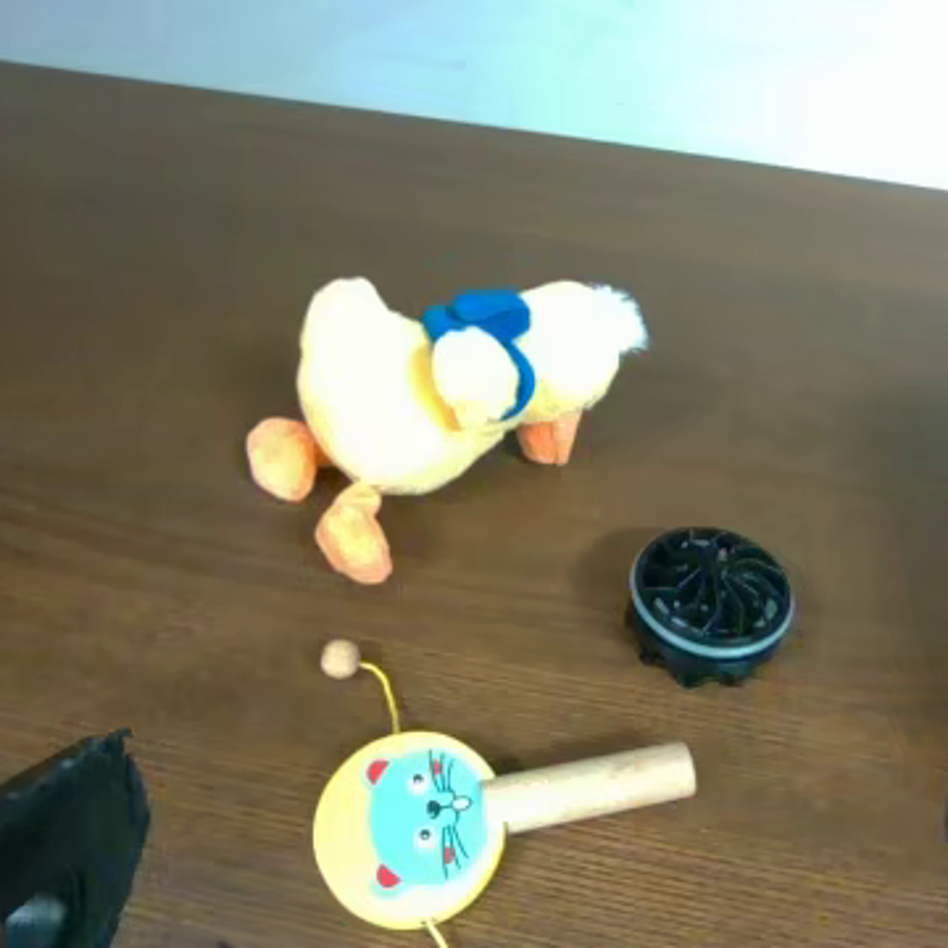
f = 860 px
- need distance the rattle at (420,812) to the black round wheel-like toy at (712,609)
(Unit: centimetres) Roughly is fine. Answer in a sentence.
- The distance from the rattle at (420,812) to the black round wheel-like toy at (712,609) is 11 cm.
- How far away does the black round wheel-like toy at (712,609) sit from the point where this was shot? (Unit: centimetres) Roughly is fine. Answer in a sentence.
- The distance from the camera to the black round wheel-like toy at (712,609) is 27 cm.
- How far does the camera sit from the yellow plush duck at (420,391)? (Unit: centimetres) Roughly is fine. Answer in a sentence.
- The depth of the yellow plush duck at (420,391) is 28 cm.
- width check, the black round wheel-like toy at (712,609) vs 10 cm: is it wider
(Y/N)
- N
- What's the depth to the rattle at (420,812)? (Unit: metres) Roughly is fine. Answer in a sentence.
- The rattle at (420,812) appears at a camera distance of 0.22 m.
